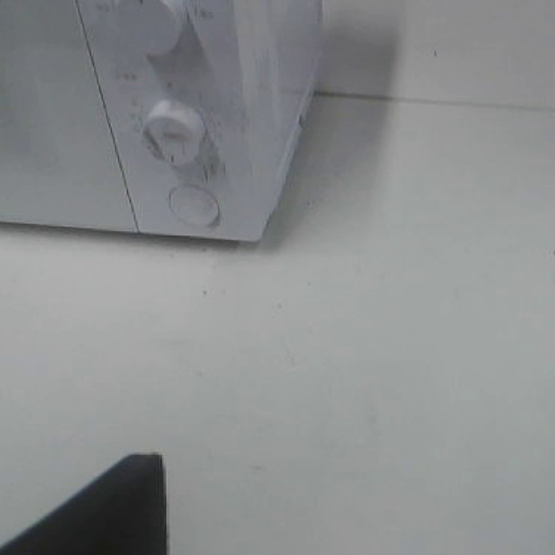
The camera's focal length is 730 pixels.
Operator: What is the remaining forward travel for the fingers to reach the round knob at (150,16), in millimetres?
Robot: Something like 346 millimetres.
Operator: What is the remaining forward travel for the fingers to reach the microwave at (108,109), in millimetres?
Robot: Something like 395 millimetres.
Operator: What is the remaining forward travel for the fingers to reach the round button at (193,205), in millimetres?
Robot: Something like 419 millimetres.
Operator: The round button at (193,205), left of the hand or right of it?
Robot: Going by the photo, left.
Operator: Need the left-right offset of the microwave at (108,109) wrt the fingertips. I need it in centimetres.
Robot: My estimate is 16.6 centimetres to the left.
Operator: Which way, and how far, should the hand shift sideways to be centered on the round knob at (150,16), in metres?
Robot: That's 0.120 metres to the left.
